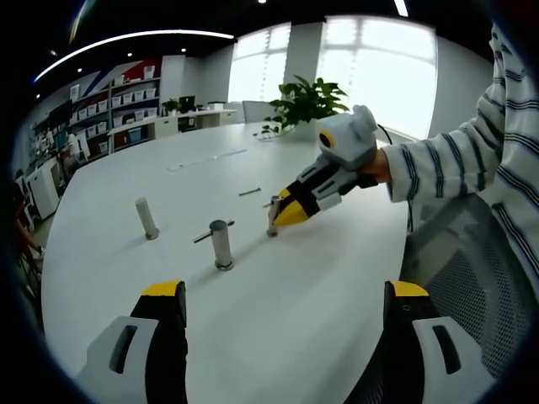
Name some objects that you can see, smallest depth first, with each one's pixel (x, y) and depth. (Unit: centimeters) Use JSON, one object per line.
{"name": "green potted plant", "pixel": [302, 103], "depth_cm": 80.3}
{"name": "green potted plant", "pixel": [171, 106], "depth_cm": 240.3}
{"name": "white storage bin", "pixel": [149, 93], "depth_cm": 308.5}

